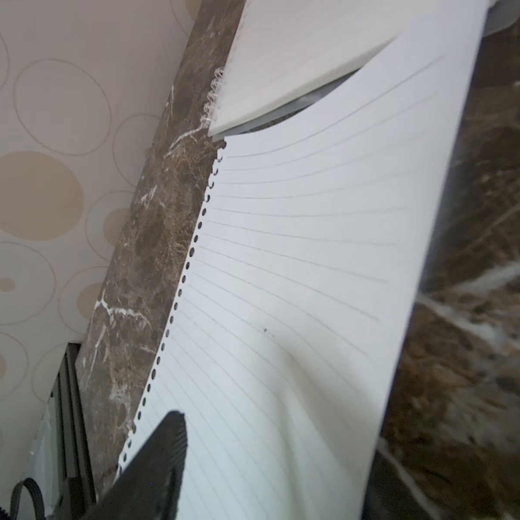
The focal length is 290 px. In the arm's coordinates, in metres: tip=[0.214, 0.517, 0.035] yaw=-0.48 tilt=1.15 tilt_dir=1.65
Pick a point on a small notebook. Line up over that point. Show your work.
Small notebook: at (294, 302)
Where the gripper would land: (297, 421)
Offset right in the picture ≈ 0.001 m
Offset up in the picture ≈ 0.041 m
Picture right, in the arm's axes = (cos(yaw), sin(yaw)) = (cos(-0.48), sin(-0.48)) = (0.887, -0.462)
Picture up, in the arm's axes = (-sin(yaw), cos(yaw)) = (0.462, 0.887)
Move = offset right × picture right + offset up × picture up = 0.001 × (0.887, -0.462) + 0.041 × (0.462, 0.887) = (0.020, 0.036) m
Goal = tip + move = (0.214, 0.517) + (0.020, 0.036) = (0.234, 0.553) m
Length of the move = √(0.020² + 0.036²) = 0.041 m
Lined up before moving (within 0.02 m)? 0.041 ≥ 0.02, so no
